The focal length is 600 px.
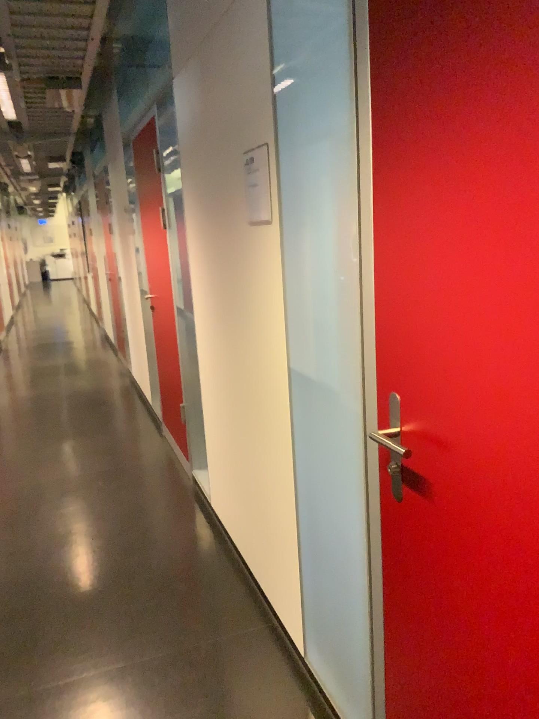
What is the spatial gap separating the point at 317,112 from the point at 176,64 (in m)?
1.41

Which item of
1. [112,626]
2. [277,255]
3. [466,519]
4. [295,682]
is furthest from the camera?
[112,626]

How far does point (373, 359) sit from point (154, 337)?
3213 millimetres

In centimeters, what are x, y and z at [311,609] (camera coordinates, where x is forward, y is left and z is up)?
(189, -14, -81)

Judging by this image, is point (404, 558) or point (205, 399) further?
point (205, 399)

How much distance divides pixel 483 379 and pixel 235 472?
174cm

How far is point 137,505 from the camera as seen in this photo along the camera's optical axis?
333 centimetres

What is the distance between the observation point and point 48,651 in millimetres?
2197

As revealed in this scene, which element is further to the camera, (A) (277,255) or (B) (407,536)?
(A) (277,255)

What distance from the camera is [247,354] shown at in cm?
220

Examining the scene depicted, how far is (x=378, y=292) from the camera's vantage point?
1.23 m

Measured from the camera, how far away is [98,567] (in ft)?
8.94

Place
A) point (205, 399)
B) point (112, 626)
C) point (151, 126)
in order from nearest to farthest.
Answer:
point (112, 626)
point (205, 399)
point (151, 126)

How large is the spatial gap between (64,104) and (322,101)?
2546 mm

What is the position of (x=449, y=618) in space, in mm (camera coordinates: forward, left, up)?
(1122, -338, -497)

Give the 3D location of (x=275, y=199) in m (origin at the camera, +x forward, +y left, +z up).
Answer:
(1.71, -0.02, 0.43)

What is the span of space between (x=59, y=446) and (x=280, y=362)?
9.86 feet

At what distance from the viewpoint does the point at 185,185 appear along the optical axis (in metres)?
2.71

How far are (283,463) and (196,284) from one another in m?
1.18

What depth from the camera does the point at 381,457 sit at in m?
1.34

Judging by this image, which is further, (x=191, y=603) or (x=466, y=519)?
(x=191, y=603)

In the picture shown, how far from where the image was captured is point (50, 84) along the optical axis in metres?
3.13

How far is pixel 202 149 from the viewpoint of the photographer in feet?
8.02
